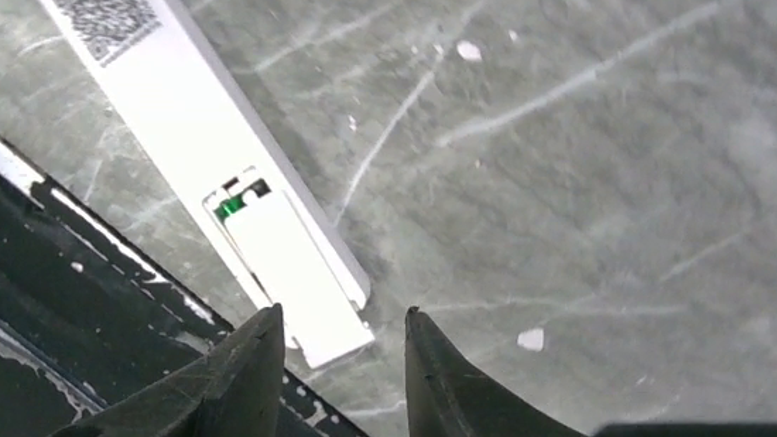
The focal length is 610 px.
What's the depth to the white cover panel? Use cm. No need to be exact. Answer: 21 cm.
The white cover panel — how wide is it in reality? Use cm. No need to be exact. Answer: 2 cm.
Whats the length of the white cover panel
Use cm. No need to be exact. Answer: 6 cm.
